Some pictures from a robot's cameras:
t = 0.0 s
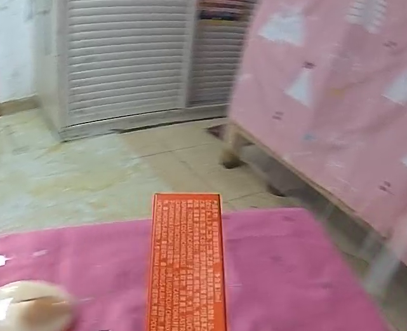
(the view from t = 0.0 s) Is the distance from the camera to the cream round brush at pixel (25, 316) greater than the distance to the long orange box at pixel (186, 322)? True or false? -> true
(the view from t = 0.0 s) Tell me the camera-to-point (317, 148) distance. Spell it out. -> five feet
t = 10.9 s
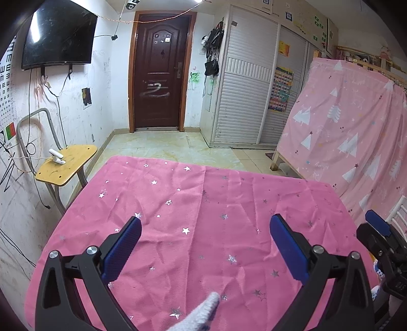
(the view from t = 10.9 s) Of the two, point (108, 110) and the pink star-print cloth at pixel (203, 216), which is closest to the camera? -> the pink star-print cloth at pixel (203, 216)
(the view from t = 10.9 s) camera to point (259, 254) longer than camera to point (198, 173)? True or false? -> false
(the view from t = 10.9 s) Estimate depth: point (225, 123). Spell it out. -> six feet
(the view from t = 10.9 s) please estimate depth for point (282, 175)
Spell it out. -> six feet
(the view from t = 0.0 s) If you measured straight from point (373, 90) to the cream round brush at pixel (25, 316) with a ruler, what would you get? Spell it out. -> five feet
